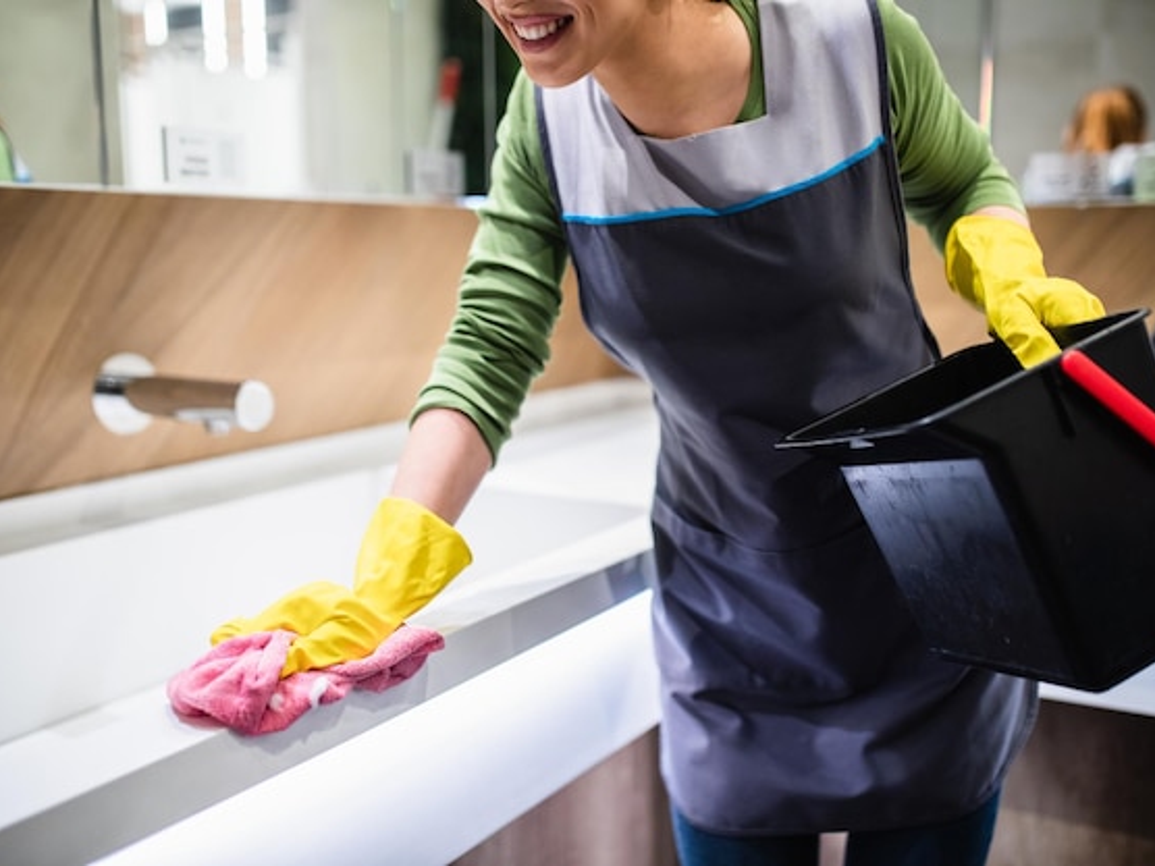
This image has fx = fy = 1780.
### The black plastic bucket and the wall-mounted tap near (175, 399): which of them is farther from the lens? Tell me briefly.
The wall-mounted tap.

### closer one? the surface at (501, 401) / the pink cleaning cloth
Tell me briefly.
the pink cleaning cloth

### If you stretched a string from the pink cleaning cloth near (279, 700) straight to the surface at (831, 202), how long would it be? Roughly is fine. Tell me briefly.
Close to 63cm.

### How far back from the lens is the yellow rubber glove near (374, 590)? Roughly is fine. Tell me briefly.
The yellow rubber glove near (374, 590) sits about 149cm away.

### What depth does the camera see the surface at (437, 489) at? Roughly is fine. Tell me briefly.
Approximately 156cm.

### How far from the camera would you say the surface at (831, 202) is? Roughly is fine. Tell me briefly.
Somewhere near 155cm.

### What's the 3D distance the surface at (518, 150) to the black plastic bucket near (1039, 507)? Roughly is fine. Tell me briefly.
About 60cm apart.

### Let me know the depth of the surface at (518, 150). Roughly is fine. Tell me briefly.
The camera is 163cm from the surface at (518, 150).

